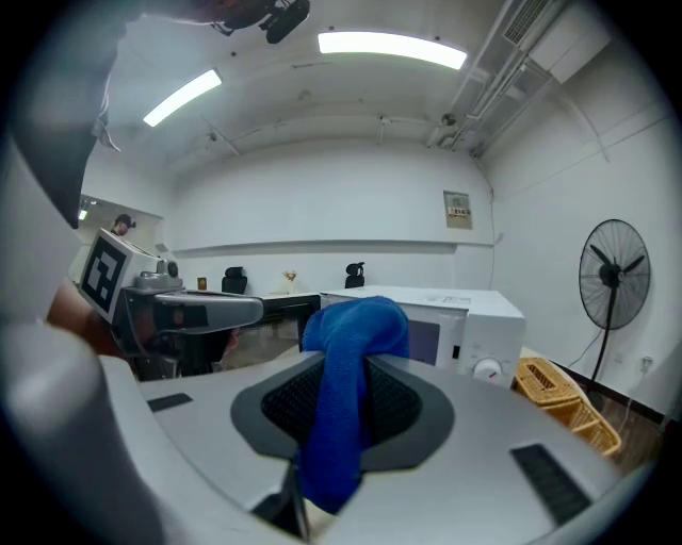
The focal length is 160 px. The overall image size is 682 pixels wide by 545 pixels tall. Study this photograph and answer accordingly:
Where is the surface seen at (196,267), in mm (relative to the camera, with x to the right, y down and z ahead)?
(-2696, -121, 2374)

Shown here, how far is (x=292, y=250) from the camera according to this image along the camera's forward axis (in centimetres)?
212.3

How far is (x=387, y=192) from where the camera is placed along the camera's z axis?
187.5 centimetres

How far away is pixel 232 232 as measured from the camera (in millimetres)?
2151

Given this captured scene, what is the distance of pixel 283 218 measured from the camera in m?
2.042

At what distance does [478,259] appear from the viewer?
1.793 metres

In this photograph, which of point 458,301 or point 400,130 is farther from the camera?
point 400,130

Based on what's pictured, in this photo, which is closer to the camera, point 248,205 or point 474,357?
point 474,357

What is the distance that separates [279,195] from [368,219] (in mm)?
1274

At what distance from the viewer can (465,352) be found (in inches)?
7.25

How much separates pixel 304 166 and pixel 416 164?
1535 millimetres

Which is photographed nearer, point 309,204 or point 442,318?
point 442,318

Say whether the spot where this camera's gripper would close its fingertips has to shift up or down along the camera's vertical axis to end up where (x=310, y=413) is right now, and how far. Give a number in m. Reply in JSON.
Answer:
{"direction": "down", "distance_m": 0.032}

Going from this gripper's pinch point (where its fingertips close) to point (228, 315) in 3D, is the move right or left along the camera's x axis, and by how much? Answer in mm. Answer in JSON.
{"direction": "left", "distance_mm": 96}

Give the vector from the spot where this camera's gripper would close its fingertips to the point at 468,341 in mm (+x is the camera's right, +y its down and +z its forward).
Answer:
(182, 40, 76)

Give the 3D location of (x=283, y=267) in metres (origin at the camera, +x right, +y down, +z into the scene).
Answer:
(-0.815, -0.090, 2.154)

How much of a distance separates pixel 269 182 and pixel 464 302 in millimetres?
2620

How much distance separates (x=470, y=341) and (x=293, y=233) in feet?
6.970

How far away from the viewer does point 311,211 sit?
1992mm

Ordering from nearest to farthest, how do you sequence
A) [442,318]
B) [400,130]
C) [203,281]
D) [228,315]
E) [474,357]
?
[228,315] < [474,357] < [442,318] < [400,130] < [203,281]

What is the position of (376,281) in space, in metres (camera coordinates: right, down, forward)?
(0.423, 0.092, 1.990)

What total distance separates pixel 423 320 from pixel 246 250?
100.91 inches

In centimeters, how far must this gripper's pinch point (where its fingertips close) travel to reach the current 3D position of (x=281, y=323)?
30.5

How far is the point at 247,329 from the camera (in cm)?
32.0

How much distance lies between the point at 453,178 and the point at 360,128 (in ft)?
4.704

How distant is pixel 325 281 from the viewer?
6.849ft

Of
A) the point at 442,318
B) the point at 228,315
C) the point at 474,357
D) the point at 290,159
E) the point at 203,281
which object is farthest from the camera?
the point at 203,281
